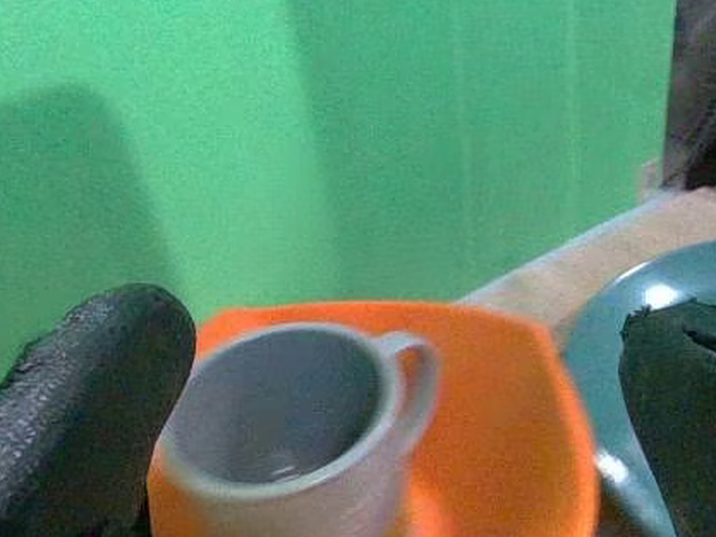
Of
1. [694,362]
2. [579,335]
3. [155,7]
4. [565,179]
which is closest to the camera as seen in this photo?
[694,362]

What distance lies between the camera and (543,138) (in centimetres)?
40.8

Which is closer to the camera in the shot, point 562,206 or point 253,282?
point 253,282

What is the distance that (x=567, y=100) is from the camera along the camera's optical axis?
407 millimetres

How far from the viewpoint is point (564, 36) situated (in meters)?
0.387

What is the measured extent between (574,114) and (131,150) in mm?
258

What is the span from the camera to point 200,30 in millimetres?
281

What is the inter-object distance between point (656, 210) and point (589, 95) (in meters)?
0.105

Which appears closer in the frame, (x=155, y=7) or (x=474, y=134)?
(x=155, y=7)

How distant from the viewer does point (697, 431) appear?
0.081 m

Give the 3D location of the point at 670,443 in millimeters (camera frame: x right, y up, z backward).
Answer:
(38, -21, -86)

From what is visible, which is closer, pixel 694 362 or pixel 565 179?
pixel 694 362

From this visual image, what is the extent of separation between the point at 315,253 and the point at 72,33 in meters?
0.149

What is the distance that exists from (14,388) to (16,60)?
8.64 inches

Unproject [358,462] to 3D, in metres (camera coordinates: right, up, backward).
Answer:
(0.000, -0.059, -0.214)

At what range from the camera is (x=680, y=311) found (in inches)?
3.59

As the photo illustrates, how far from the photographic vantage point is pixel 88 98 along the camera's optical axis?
0.267 metres

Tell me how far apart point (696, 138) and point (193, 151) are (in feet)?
2.491

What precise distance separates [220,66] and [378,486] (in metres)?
0.179

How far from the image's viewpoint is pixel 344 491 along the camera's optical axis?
21.3 centimetres

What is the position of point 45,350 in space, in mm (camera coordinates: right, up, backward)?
(-33, -9, -73)

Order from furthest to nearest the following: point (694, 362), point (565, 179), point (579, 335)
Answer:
point (565, 179), point (579, 335), point (694, 362)

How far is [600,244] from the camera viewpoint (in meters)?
0.450
